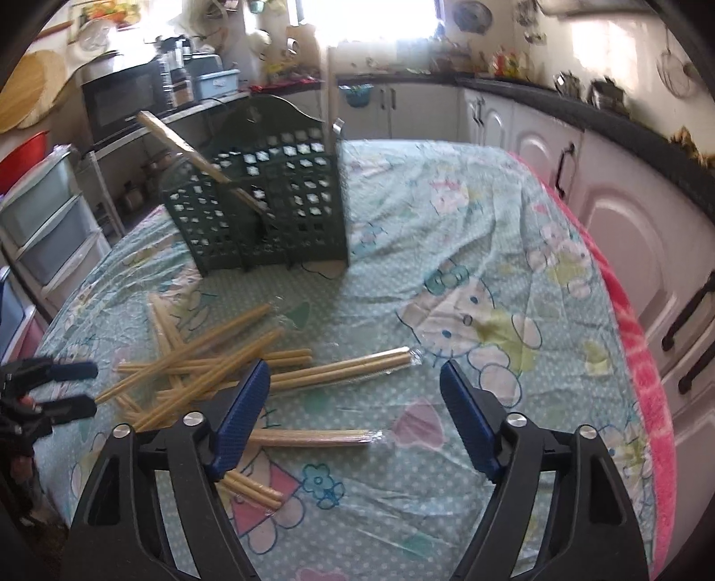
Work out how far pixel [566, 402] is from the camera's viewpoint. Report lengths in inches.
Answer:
5.3 in
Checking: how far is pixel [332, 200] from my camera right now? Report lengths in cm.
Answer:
21.6 cm
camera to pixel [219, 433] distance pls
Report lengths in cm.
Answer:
6.6 cm
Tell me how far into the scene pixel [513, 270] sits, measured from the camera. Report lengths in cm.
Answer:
22.9 cm
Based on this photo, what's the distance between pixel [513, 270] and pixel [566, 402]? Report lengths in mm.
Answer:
135 mm
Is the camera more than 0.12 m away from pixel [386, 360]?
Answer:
yes
